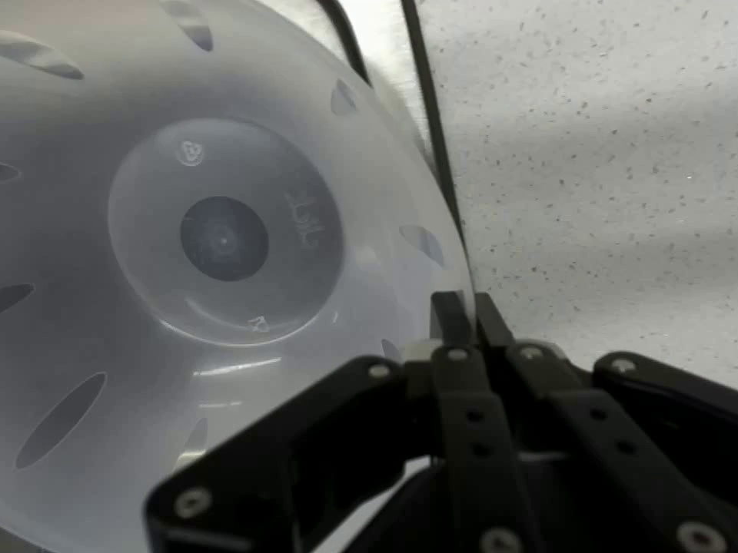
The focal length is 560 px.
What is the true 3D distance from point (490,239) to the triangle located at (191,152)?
about 0.180 metres

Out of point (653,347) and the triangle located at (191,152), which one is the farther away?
point (653,347)

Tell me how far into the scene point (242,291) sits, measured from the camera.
about 0.257 metres

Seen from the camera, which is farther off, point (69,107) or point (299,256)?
point (299,256)

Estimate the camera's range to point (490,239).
about 0.332 metres

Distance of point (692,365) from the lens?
about 0.348 metres

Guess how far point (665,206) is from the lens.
about 0.310 metres

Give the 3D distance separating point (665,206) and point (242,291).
about 0.231 metres

